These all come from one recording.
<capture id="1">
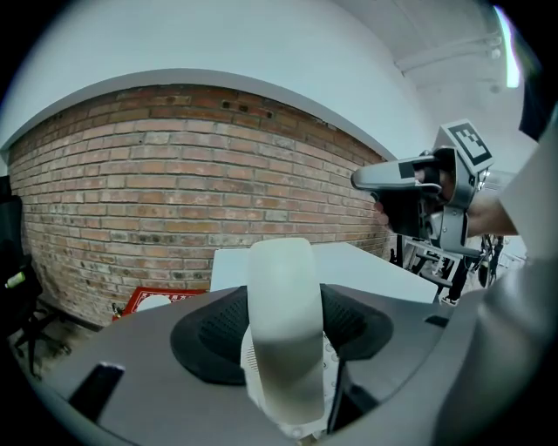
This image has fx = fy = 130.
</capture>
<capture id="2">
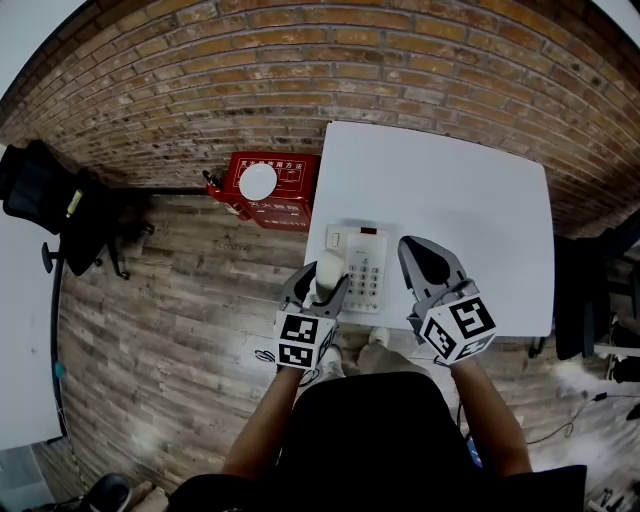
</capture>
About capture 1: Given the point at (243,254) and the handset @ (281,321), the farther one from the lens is the point at (243,254).
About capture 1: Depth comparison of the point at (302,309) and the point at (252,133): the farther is the point at (252,133).
